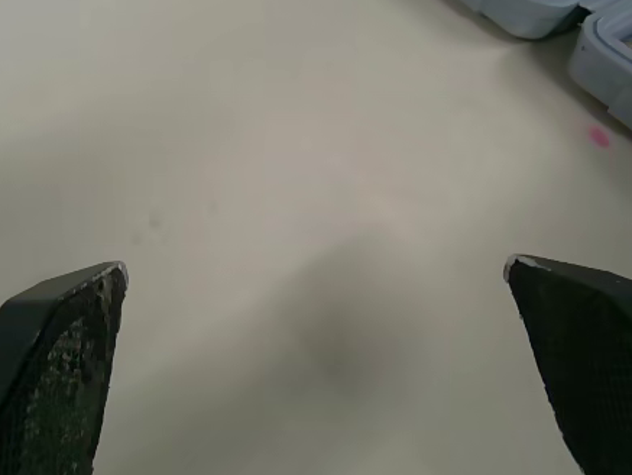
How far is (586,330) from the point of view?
81 millimetres

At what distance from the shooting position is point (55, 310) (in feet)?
0.22

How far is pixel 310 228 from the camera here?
16.1cm

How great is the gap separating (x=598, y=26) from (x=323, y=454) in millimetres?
165

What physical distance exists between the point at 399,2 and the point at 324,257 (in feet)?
0.39

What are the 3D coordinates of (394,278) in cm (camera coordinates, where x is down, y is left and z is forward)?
(1.1, -2.1, 15.6)

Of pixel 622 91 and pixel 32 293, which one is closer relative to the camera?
pixel 32 293

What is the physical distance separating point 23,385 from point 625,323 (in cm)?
7.1

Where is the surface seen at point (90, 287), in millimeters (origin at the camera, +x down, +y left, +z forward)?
(7, 33, 82)

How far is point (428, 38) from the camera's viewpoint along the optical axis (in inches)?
8.35

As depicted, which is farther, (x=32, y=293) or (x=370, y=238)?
(x=370, y=238)

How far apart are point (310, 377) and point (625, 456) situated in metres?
0.07

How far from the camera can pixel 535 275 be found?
0.314 feet

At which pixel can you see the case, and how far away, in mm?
(612, 35), 199 mm

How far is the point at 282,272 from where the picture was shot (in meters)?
0.15

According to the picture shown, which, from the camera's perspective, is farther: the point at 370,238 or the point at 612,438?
the point at 370,238

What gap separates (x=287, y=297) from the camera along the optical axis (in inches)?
5.83

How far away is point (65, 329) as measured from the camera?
0.07 m
